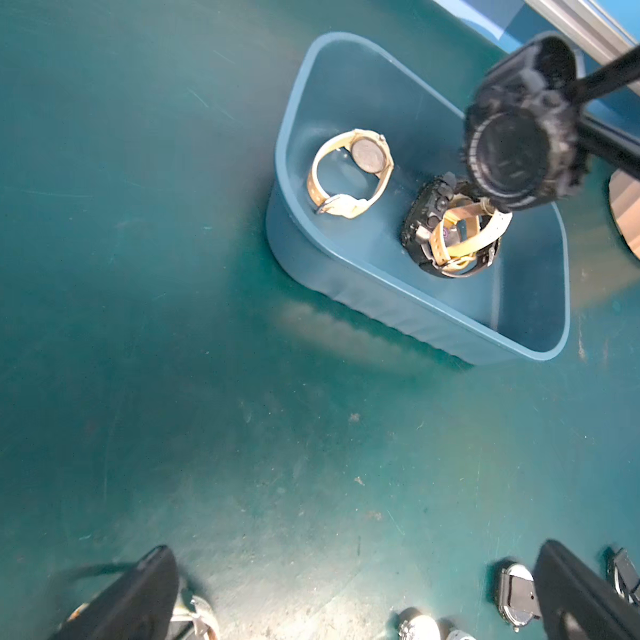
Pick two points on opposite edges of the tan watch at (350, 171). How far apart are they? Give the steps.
Physical span ≈ 6.2 cm
Opposite edges: (343, 216), (358, 129)
Span in pixels = sqrt((358 - 343)^2 + (216 - 129)^2) = 88 px
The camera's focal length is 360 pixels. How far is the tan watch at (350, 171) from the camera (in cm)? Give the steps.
Distance = focal length * physical span / span in pixels = 360 * 6.2 / 88 = 25.4 cm
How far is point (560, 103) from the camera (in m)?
0.15
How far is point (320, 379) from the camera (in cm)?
23.7
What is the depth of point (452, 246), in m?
0.29
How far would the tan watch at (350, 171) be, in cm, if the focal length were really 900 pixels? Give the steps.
Distance = focal length * physical span / span in pixels = 900 * 6.2 / 88 = 63.4 cm
